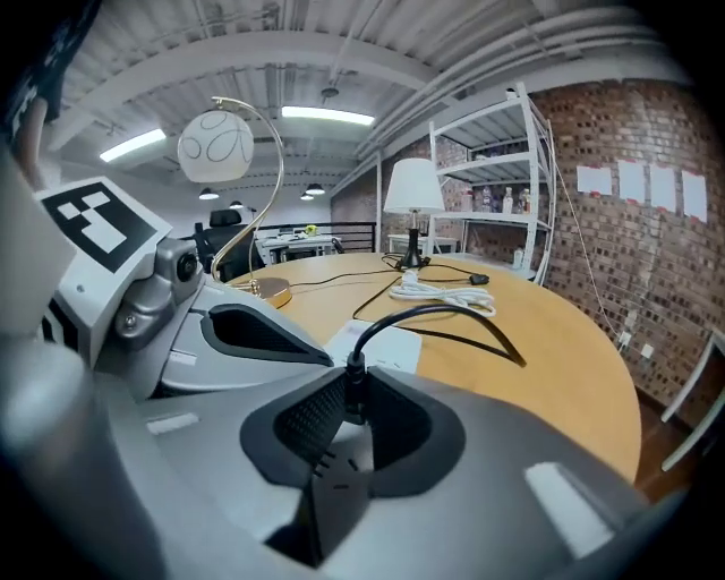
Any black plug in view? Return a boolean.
true

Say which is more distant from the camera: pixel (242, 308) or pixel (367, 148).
That's pixel (367, 148).

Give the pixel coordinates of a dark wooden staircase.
I can't answer that: there isn't a dark wooden staircase in the photo.

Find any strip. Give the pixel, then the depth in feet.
(384, 344), 0.5ft

